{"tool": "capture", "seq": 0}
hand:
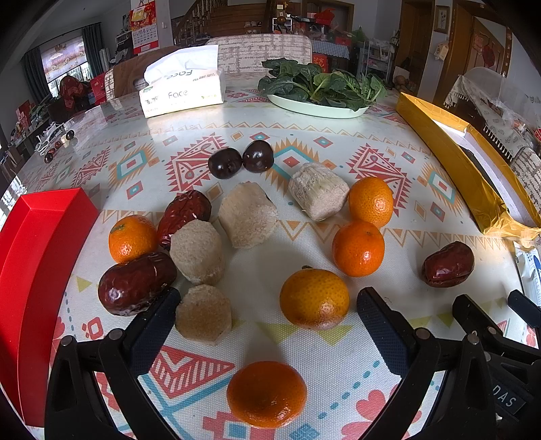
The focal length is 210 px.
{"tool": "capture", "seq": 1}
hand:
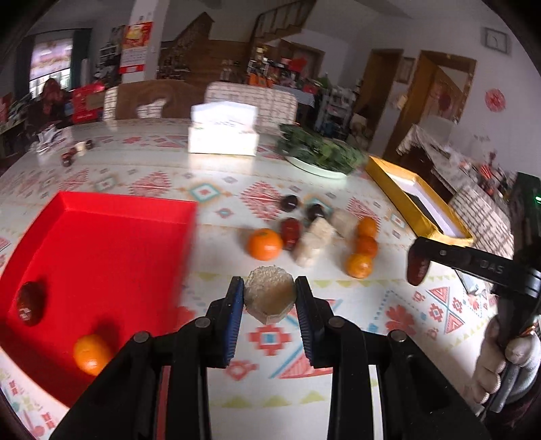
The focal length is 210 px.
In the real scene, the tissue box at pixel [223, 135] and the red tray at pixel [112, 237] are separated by 11.2 inches, point to point.
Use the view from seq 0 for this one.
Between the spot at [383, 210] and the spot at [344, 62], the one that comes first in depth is the spot at [383, 210].
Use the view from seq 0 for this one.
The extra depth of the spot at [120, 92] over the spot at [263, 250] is 17.7 inches.
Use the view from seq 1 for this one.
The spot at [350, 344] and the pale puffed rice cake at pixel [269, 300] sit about 2.2 inches from each other.
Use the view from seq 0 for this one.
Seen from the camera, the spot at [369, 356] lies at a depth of 3.6 inches.
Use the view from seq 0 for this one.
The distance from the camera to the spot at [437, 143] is 8.1 inches.
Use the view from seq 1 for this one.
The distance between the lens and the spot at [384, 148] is 97.8 inches.
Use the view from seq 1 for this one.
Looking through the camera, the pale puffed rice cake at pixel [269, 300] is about 4.4 inches away.
